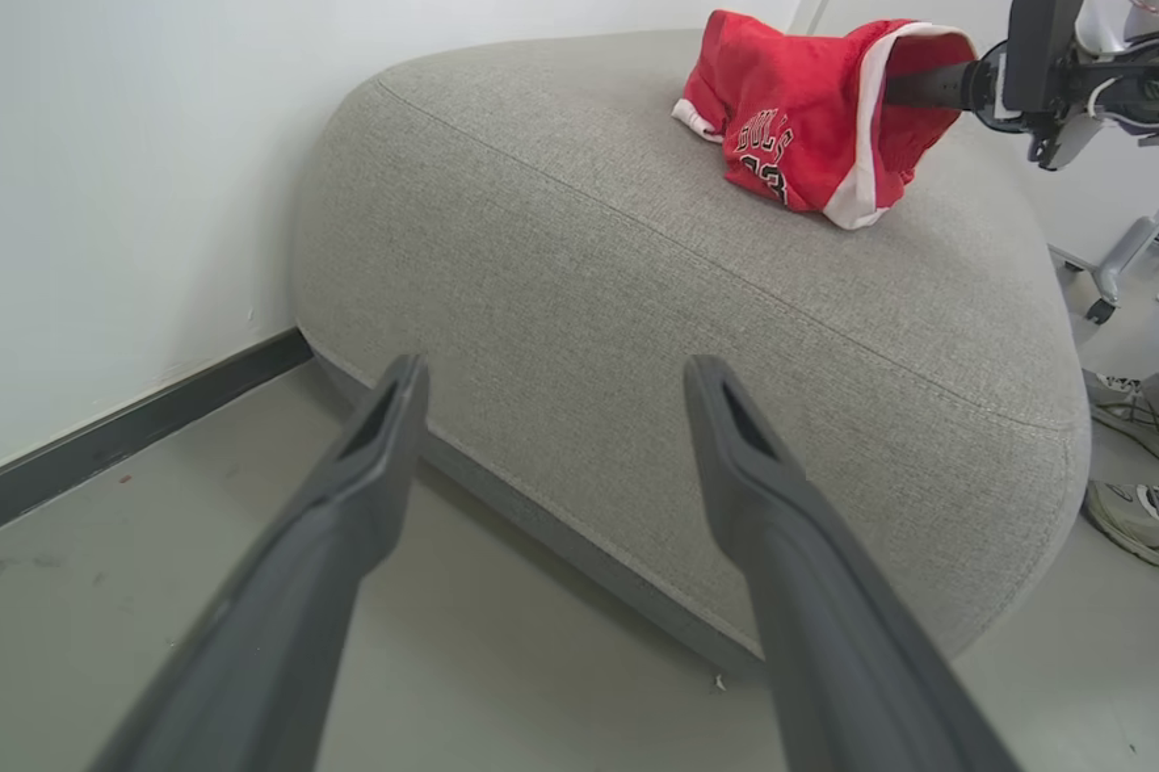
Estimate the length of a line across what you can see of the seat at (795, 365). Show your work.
True size ≈ 52.1 cm
Edges: (380, 74), (1060, 551)
Apparent size = √((1060 − 380)² + (551 − 74)²) = 831 px
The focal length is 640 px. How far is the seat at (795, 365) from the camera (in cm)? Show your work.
Depth = focal length × true size / apparent size = 640 × 52.1 / 831 = 40.1 cm
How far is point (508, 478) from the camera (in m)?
0.470
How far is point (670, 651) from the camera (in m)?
0.536
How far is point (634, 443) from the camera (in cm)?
40.5
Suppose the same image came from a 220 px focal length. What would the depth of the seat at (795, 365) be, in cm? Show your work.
Depth = focal length × true size / apparent size = 220 × 52.1 / 831 = 13.8 cm
